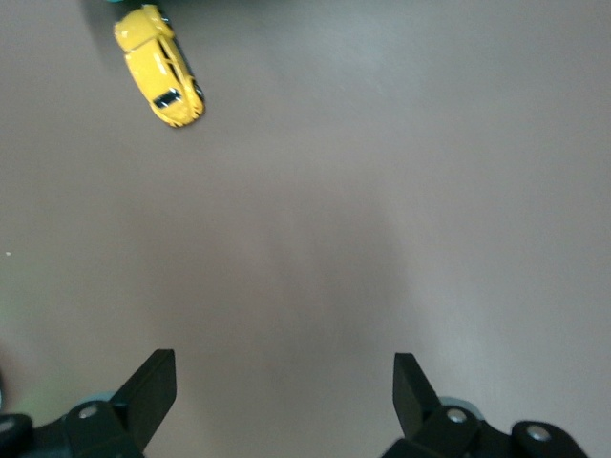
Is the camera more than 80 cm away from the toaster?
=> I can't find the toaster in this picture.
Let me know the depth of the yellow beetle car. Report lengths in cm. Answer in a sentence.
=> The camera's distance to the yellow beetle car comes out to 32.9 cm.
